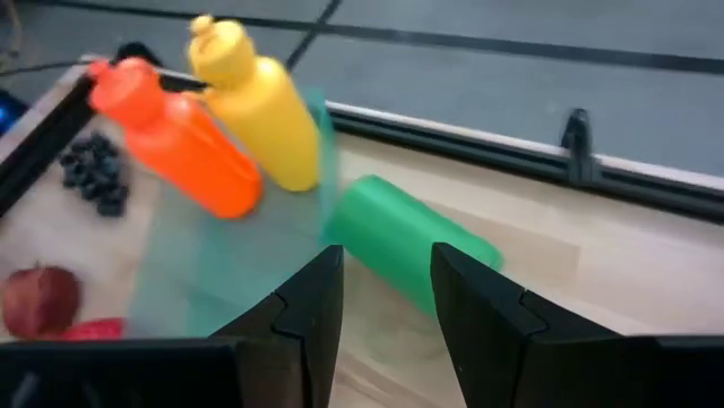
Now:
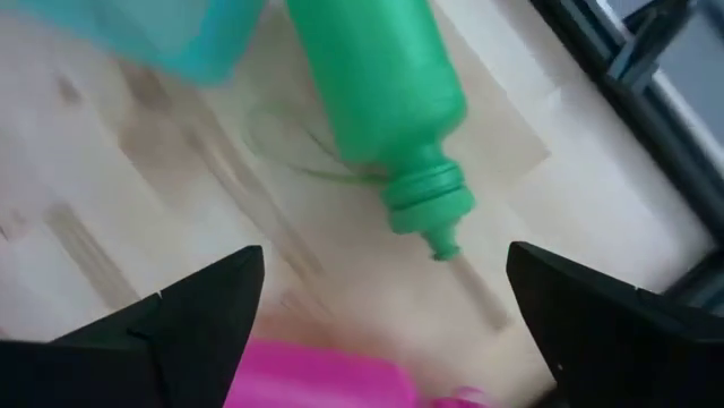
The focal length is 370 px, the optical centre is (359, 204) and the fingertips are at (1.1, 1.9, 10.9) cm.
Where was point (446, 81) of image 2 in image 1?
[460, 236]
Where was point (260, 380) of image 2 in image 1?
out of view
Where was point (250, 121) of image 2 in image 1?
[368, 340]
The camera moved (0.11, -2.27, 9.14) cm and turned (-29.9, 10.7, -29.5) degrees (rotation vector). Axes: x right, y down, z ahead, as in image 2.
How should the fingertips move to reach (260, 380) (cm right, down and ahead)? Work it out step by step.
Same point in image 1: out of view, so can't triangulate
Estimated depth ≈ 17.4 cm
Right of the camera = (x − centre x) × depth / focal length = (260 − 359) × 17.4 / 370 = -4.7 cm
Down from the camera = (y − centre y) × depth / focal length = (380 − 204) × 17.4 / 370 = 8.3 cm
Offset = (right, down, depth) − fingertips = (-4.7, 8.3, 17.4) − (1.1, 1.9, 10.9) = (-5.8, 6.4, 6.5) cm
Between the fingers? no
